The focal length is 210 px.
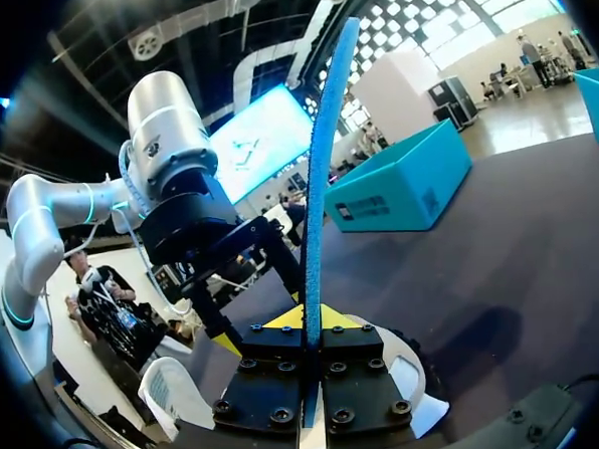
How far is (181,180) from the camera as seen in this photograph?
18.8 cm

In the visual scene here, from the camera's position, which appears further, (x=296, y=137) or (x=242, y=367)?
(x=296, y=137)

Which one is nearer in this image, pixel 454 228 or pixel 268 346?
pixel 268 346

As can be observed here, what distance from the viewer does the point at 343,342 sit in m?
0.071

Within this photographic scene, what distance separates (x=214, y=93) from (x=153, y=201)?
239.76 inches

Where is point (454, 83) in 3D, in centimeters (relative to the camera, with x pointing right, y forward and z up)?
(391.2, 342.3, 370.1)

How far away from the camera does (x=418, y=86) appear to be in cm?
390.3

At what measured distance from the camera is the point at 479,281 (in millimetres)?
170

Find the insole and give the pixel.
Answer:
(324, 172)

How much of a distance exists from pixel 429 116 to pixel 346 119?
313.6 centimetres

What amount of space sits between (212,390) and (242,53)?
19.950 ft

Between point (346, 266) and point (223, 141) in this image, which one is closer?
point (346, 266)

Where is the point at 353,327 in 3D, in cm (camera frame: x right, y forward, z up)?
(2.3, 8.2, -4.5)

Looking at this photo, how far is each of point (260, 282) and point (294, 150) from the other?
3.900 ft

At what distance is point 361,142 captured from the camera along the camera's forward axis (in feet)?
21.808

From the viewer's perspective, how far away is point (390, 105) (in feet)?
15.545

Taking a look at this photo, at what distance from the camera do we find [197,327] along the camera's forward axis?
3.134m

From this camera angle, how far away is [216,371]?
1.182ft
